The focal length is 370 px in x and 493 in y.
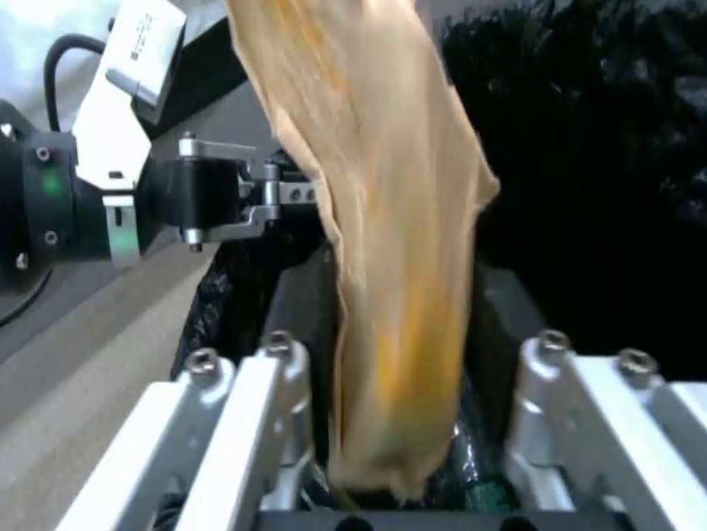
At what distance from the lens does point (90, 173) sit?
174mm

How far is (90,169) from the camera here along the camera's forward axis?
0.574 feet

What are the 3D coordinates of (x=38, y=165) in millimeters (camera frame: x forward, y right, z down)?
(169, -142, -34)

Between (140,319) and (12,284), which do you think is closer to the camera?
(12,284)

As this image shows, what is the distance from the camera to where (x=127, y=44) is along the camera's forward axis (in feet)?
0.625

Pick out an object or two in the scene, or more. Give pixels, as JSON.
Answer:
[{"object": "scrap", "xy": [396, 223]}]

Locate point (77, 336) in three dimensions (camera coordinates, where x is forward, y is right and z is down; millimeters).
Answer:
(691, -512, 99)

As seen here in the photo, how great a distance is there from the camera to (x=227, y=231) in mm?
194

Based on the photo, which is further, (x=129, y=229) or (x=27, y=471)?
(x=27, y=471)

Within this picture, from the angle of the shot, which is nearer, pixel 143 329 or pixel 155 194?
pixel 155 194

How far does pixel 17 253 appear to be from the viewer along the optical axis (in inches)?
6.58

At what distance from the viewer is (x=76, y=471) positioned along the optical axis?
559mm

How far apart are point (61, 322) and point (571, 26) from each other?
0.868 metres

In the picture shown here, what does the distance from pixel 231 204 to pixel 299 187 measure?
4.4cm

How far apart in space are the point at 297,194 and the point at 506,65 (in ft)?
0.421

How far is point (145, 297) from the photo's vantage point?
0.716 m

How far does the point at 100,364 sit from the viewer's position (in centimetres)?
65.3
